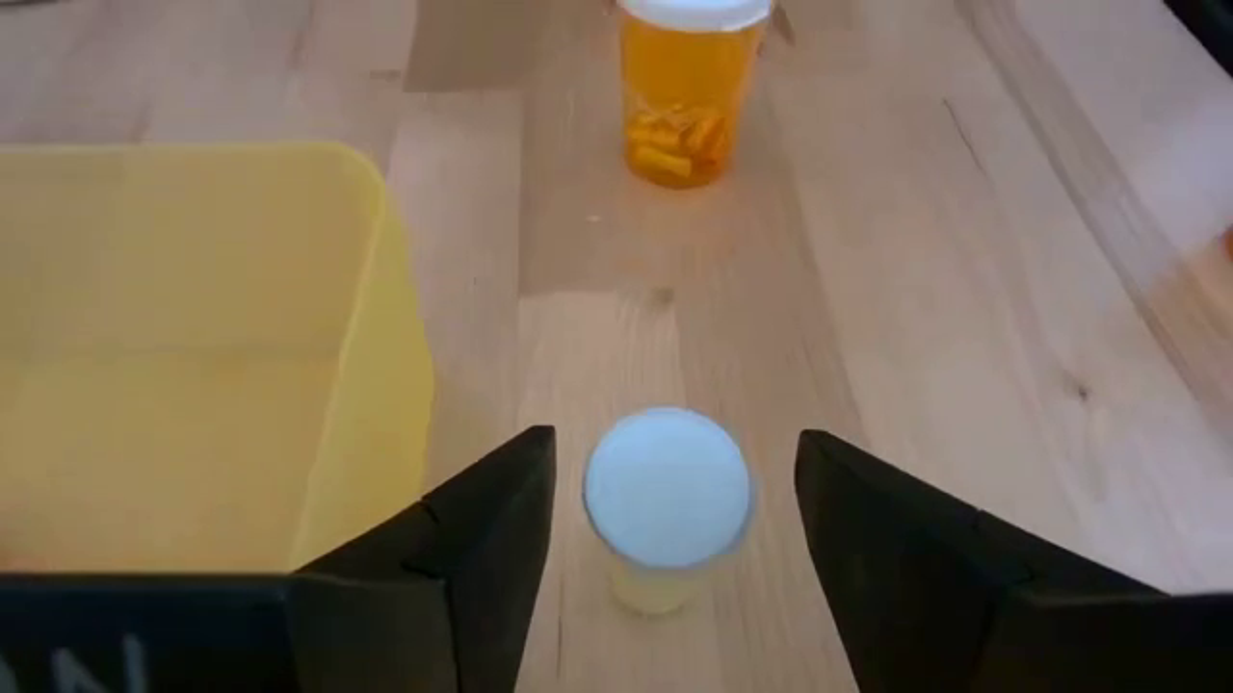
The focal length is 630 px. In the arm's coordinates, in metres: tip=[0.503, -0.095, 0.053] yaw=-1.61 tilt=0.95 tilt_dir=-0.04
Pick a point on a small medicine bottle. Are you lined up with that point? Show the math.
Small medicine bottle: pixel (663, 495)
Going straight down, the gripper lands at: (679, 461)
Offset right in the picture ≈ -0.003 m
Offset up in the picture ≈ -0.009 m
Picture right, in the arm's axes = (cos(yaw), sin(yaw)) = (cos(-1.61), sin(-1.61)) = (-0.039, -0.999)
Picture up, in the arm's axes = (-sin(yaw), cos(yaw)) = (0.999, -0.039)
Move = offset right × picture right + offset up × picture up = -0.003 × (-0.039, -0.999) + (-0.009) × (0.999, -0.039) = (-0.009, 0.003) m
Goal = tip + move = (0.503, -0.095) + (-0.009, 0.003) = (0.494, -0.092) m
Length of the move = √((-0.009)² + 0.003²) = 0.009 m
Lined up (within 0.02 m)? 0.009 < 0.02, so yes
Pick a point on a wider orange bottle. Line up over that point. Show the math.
Wider orange bottle: pixel (696, 87)
Going straight down, the gripper lands at: (679, 461)
Offset right in the picture ≈ 0.011 m
Offset up in the picture ≈ 0.122 m
Picture right, in the arm's axes = (cos(yaw), sin(yaw)) = (cos(-1.61), sin(-1.61)) = (-0.039, -0.999)
Picture up, in the arm's axes = (-sin(yaw), cos(yaw)) = (0.999, -0.039)
Move = offset right × picture right + offset up × picture up = 0.011 × (-0.039, -0.999) + 0.122 × (0.999, -0.039) = (0.121, -0.016) m
Goal = tip + move = (0.503, -0.095) + (0.121, -0.016) = (0.624, -0.111) m
Length of the move = √(0.121² + (-0.016)²) = 0.122 m
Lined up already (within 0.02 m)? 0.122 ≥ 0.02, so no
